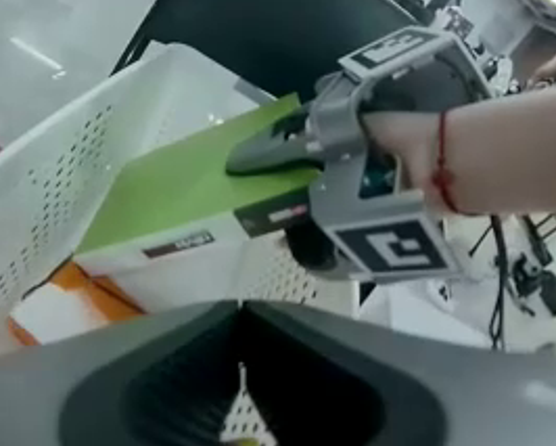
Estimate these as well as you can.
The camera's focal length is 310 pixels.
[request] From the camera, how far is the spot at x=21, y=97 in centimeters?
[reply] 77.4 cm.
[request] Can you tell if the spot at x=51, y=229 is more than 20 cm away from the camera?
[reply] Yes.
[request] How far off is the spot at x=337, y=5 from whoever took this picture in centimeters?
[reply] 30.8 cm.
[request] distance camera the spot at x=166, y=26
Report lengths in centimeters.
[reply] 29.2 cm.
